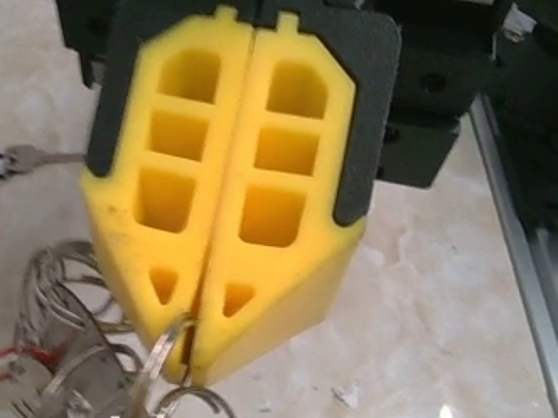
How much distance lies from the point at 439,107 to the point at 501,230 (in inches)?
10.93

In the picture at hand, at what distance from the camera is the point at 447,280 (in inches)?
15.42

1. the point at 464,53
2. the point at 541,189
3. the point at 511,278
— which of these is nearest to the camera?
the point at 464,53

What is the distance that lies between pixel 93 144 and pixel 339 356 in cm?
25.8

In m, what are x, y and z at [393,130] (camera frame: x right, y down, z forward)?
(0.028, -0.020, 0.173)

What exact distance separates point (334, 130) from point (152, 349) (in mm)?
49

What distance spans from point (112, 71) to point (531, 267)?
34.2 cm

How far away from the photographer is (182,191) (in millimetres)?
117

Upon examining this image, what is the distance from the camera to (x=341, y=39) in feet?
0.402

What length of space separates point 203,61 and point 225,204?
2.8 centimetres

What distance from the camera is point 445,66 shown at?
0.156m

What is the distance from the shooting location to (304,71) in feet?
0.401

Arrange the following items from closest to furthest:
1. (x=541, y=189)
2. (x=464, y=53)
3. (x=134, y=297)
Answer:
(x=134, y=297), (x=464, y=53), (x=541, y=189)

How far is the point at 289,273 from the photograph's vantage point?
112mm

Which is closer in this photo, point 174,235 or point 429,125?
point 174,235

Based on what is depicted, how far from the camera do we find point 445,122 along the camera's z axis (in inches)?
6.63

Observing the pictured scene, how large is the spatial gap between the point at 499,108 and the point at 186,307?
0.420 metres

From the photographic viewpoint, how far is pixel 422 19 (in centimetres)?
15.5

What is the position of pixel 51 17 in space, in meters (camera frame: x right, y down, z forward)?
(-0.185, -0.156, 0.526)

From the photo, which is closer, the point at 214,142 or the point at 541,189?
the point at 214,142

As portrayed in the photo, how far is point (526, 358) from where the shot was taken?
36.4 centimetres

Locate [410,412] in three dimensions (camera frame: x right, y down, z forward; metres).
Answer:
(0.064, 0.100, 0.334)

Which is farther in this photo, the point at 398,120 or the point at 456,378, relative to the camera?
the point at 456,378
